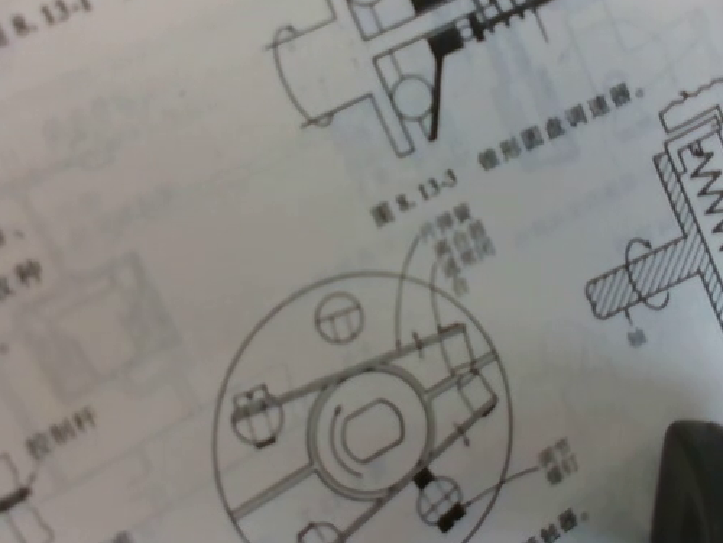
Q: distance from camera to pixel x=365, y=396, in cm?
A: 11
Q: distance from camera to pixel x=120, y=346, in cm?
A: 10
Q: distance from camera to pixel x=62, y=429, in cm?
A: 10
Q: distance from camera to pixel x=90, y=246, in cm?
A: 10
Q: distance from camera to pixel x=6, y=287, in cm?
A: 10
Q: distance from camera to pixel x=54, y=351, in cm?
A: 10
